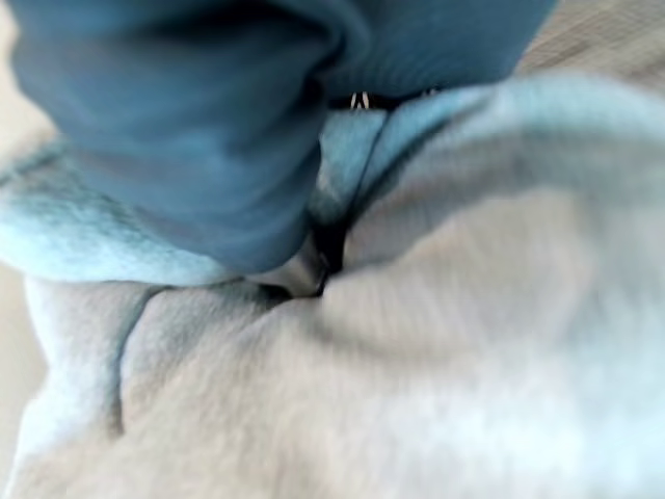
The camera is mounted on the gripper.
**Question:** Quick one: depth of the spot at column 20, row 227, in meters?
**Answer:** Depth: 0.062 meters.

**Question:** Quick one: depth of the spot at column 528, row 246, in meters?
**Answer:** Depth: 0.066 meters.

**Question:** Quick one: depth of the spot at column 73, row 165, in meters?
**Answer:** Depth: 0.062 meters.

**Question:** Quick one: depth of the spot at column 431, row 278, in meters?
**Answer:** Depth: 0.070 meters.

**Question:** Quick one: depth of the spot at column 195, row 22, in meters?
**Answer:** Depth: 0.039 meters.

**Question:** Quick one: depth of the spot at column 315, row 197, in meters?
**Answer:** Depth: 0.083 meters.

